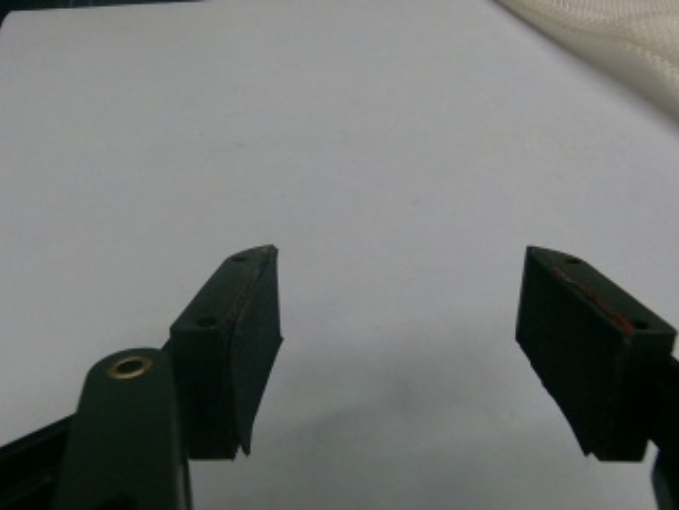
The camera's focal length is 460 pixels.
[INFO] estimated depth of point (283,460): 12 cm
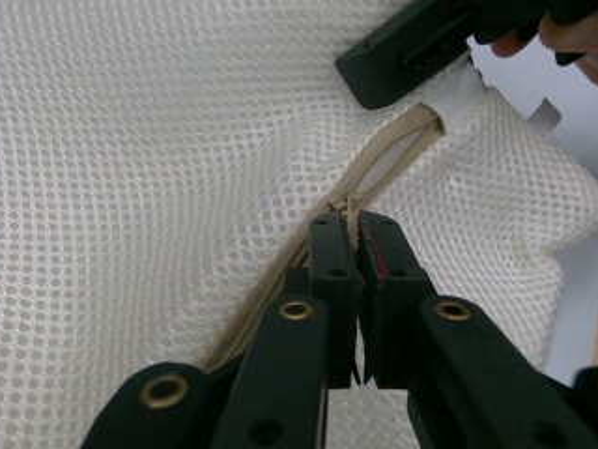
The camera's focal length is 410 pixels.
[INFO] estimated depth of point (554,204): 17 cm
